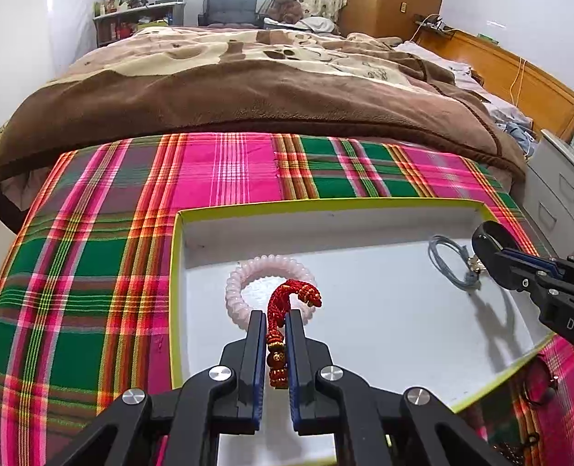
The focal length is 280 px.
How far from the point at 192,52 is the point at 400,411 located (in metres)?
0.943

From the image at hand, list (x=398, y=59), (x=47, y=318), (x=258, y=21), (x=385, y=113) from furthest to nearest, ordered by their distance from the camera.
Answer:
1. (x=258, y=21)
2. (x=398, y=59)
3. (x=385, y=113)
4. (x=47, y=318)

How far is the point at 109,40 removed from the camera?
160.9 centimetres

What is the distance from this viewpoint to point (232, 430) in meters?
0.058

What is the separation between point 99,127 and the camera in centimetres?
46.1

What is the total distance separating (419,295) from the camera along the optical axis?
186 millimetres

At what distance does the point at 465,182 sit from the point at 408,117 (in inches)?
15.95

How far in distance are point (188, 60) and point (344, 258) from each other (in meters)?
0.745

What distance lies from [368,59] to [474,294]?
3.568 feet

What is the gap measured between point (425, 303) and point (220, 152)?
0.233 m

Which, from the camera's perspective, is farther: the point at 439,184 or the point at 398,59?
the point at 398,59

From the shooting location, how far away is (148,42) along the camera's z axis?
2.555ft

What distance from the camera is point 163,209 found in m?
0.213

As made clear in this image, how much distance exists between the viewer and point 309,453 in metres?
0.109

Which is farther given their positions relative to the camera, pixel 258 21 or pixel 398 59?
pixel 258 21

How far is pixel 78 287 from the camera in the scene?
15.1cm

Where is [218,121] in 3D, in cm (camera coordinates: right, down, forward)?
(-14.0, -23.0, 53.6)

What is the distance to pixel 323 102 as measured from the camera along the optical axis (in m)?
0.600

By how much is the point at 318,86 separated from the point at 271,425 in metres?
0.726

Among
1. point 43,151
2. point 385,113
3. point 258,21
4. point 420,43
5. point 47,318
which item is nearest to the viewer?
point 47,318

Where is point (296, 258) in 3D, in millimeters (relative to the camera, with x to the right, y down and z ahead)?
(7, 18, 194)

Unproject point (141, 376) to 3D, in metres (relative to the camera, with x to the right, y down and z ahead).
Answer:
(-0.079, 0.078, 0.125)

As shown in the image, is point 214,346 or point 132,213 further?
point 132,213
